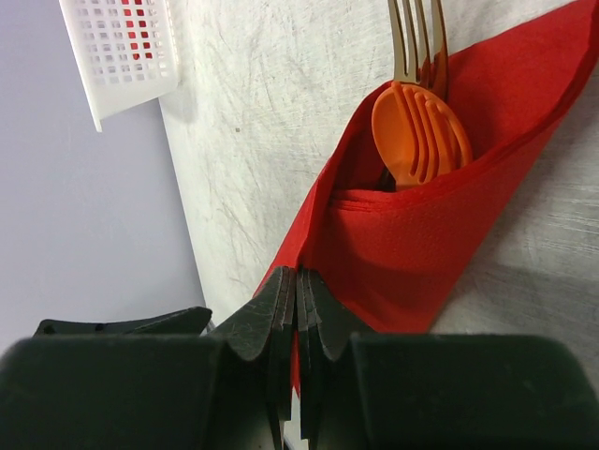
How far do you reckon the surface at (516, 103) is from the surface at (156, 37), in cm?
Approximately 41.8 cm
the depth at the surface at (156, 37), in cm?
Approximately 40.7 cm
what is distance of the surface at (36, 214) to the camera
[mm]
Approximately 609 mm
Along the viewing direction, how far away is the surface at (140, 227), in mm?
Approximately 689 mm
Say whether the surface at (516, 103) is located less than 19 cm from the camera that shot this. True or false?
True
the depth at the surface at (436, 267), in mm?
Approximately 121 mm
